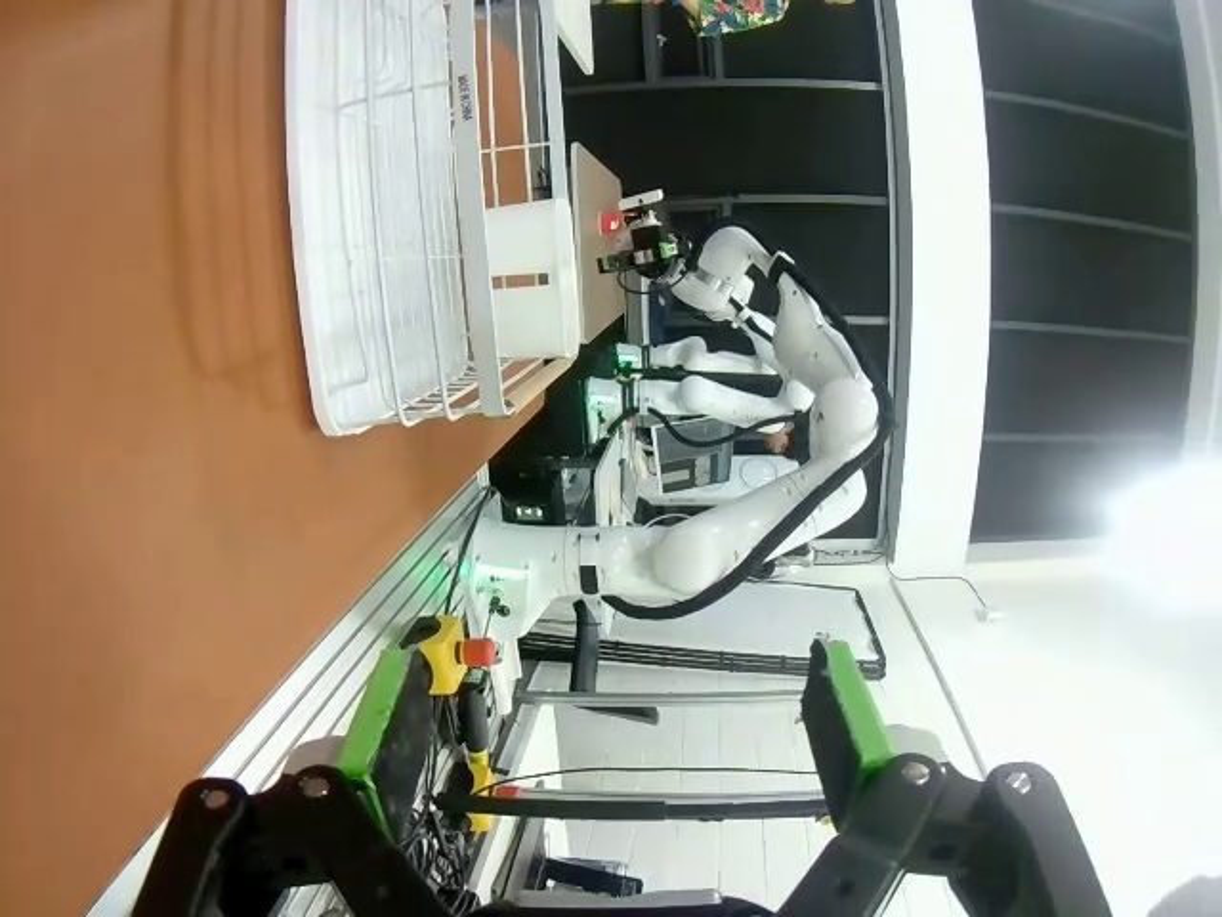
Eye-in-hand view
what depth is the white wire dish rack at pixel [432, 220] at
about 66.4 cm
